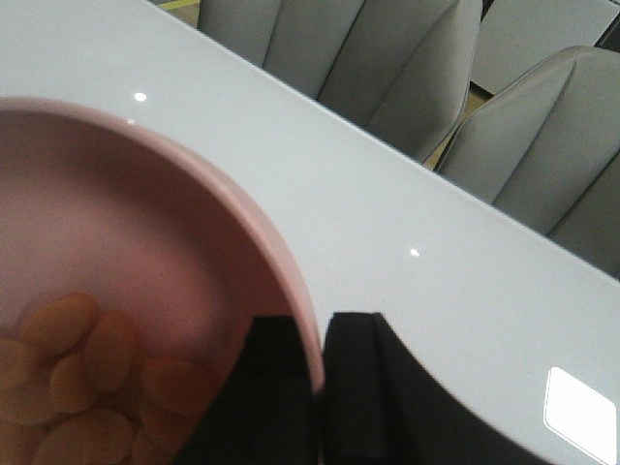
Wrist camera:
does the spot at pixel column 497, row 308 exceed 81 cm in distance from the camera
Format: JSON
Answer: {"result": false}
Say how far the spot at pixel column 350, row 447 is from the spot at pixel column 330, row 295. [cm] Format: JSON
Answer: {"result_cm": 34.1}
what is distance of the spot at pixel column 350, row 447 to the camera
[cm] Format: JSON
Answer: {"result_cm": 7.6}
